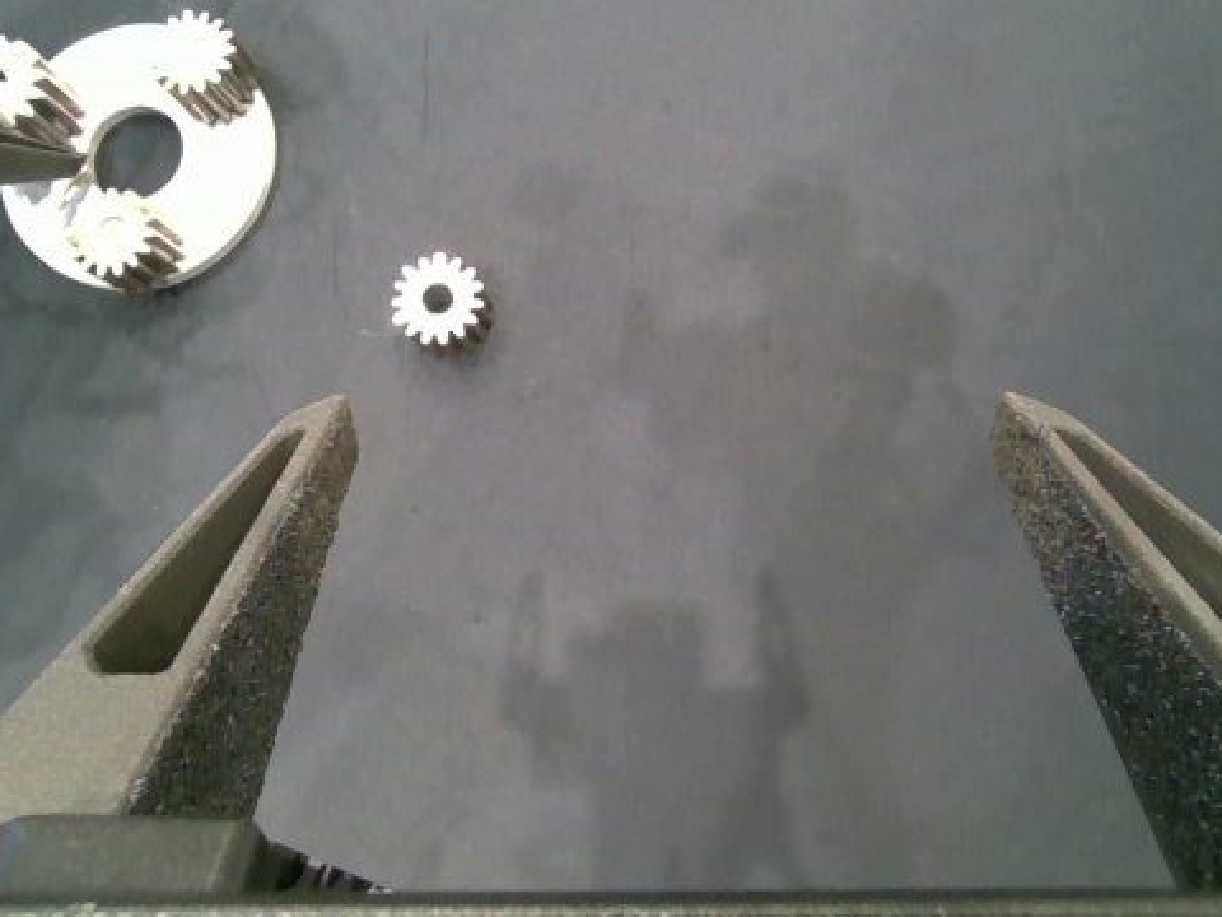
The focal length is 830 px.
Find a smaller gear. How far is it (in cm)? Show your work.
Location: (123, 243)
Edge pixels: (81, 201), (164, 284)
Span in the image = √((164 − 81)² + (284 − 201)²) = 117 px
Real span ≈ 5.6 cm
Depth = focal length × real span / span in the image = 830 × 5.6 / 117 = 39.7 cm
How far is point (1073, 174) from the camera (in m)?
0.39
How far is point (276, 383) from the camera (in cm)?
39.6
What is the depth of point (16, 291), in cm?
40.9
